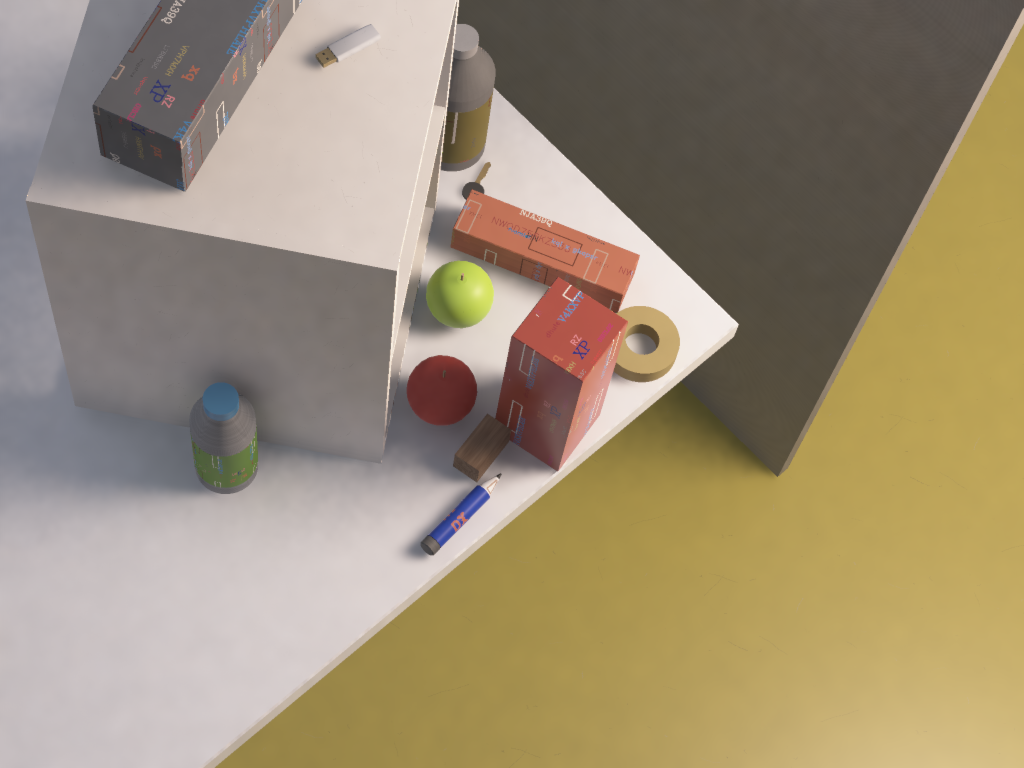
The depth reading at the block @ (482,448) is 186cm.
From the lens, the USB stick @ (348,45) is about 162cm away.
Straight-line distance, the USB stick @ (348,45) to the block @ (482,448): 41cm.
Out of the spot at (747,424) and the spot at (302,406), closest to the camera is the spot at (302,406).
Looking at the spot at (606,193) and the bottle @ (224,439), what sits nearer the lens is the bottle @ (224,439).
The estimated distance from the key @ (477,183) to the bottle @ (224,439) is 41cm.
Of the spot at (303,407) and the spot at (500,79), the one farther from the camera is the spot at (500,79).
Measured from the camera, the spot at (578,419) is 181cm away.
